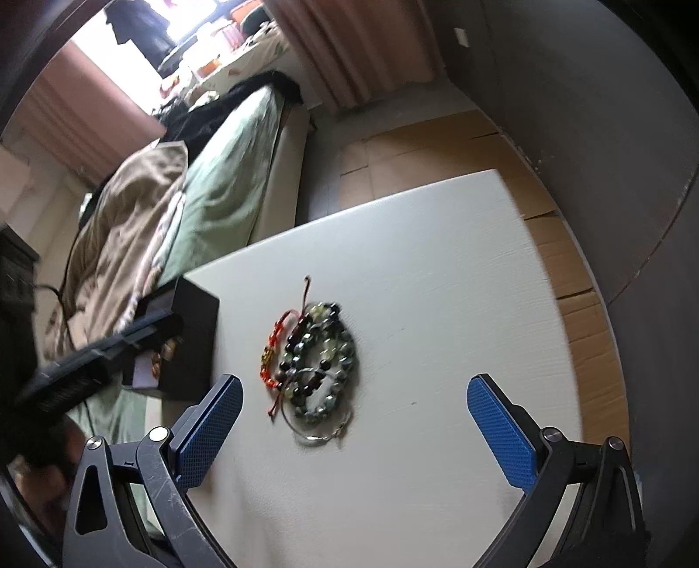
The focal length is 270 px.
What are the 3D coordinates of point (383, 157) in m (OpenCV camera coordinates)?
(0.122, -0.569, 0.956)

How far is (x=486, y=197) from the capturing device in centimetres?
18.6

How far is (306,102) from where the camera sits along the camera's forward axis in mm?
1229

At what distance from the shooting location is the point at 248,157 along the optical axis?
0.631 meters

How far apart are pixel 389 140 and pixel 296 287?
103.5 cm

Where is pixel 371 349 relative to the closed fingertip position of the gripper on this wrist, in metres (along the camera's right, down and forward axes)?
(0.012, -0.004, 0.051)

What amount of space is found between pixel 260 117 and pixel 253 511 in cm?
98.9

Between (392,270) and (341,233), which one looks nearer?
(392,270)

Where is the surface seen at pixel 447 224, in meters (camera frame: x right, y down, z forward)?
(0.073, -0.058, 0.193)

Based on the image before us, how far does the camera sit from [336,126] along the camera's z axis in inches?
48.55

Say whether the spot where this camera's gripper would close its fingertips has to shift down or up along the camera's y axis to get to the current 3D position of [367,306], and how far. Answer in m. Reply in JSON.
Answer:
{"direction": "up", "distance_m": 0.033}

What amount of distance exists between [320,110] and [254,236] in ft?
3.916

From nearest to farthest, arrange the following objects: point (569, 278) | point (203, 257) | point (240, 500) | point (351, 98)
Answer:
1. point (240, 500)
2. point (203, 257)
3. point (569, 278)
4. point (351, 98)

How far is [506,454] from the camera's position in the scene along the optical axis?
6.9cm

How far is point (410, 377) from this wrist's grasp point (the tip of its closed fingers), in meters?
0.048

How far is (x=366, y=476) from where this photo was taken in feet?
0.473

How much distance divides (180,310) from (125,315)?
9.24 inches

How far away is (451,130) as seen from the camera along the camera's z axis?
882 millimetres

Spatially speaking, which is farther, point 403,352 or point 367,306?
point 367,306

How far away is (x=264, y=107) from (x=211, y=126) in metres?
0.202

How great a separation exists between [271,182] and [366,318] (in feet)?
2.255

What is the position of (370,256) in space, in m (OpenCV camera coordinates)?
(0.014, -0.035, 0.212)

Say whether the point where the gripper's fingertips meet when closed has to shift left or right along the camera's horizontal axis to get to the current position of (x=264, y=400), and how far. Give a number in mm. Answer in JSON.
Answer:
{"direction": "left", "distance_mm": 72}

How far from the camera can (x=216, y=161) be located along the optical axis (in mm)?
548

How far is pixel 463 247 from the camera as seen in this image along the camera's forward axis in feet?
0.590

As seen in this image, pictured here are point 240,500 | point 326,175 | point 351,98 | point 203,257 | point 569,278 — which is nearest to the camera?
point 240,500

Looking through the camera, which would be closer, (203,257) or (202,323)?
(202,323)
